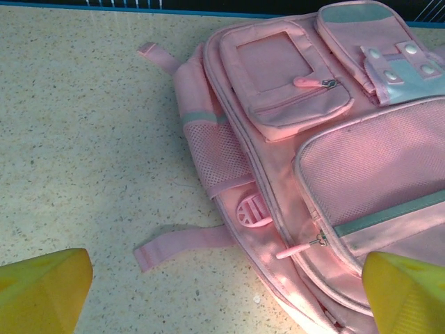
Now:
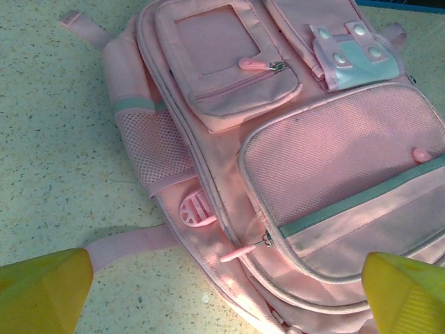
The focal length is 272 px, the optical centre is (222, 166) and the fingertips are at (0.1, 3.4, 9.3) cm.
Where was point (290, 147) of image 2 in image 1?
[343, 155]
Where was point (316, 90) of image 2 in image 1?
[367, 104]
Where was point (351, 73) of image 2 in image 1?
[403, 89]
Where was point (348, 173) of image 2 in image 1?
[402, 181]
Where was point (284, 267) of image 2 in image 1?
[337, 269]
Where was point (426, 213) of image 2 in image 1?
out of view
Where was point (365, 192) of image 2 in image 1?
[420, 199]
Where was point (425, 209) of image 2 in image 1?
out of view
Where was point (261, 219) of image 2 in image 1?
[315, 219]
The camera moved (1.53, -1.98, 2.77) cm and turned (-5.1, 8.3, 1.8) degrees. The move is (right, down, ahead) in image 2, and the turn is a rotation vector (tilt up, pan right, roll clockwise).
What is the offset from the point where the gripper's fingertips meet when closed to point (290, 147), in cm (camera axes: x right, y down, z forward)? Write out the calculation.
Match in image 1: (343, 155)
Lens distortion: small
With the camera's turn undone = (343, 155) rotated by (5.1, -8.3, -1.8) degrees = (298, 129)
Parallax in y = 129 − 147 = -18 px
Pixels from centre = 129 − 166 = -37 px
Depth = (focal length × move down − pixels from centre × move ahead) ÷ parallax = (272 × (-1.98) − (-37) × 2.77) ÷ (-18) = (-538.56 − (-102.49)) ÷ (-18) = -436.07 ÷ (-18) = 24.2 cm
Right of the camera = (x − centre x) × depth ÷ focal length = (290 − 222) × 24.2 ÷ 272 = 6.0 cm
Down from the camera = (y − centre y) × depth ÷ focal length = (147 − 166) × 24.2 ÷ 272 = -1.7 cm
From the fingertips = (right, down, depth) − fingertips = (6.0, -1.7, 24.2) − (0.1, 3.4, 9.3) = (5.9, -5.1, 14.9) cm
Is that point where the fingertips would close? no
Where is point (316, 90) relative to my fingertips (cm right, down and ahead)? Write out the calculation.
Match in image 1: (367, 104)
Lens distortion: small
With the camera's turn undone = (367, 104) rotated by (5.1, -8.3, -1.8) degrees = (320, 79)
Parallax in y = 79 − 90 = -11 px
Pixels from centre = 79 − 166 = -87 px
Depth = (focal length × move down − pixels from centre × move ahead) ÷ parallax = (272 × (-1.98) − (-87) × 2.77) ÷ (-11) = (-538.56 − (-240.99)) ÷ (-11) = -297.57 ÷ (-11) = 27.1 cm
Right of the camera ≈ 9.5 cm
Down from the camera ≈ -7.7 cm
From the fingertips = (right, down, depth) − fingertips = (9.5, -7.7, 27.1) − (0.1, 3.4, 9.3) = (9.4, -11.1, 17.8) cm
Is that point where the fingertips would close? no
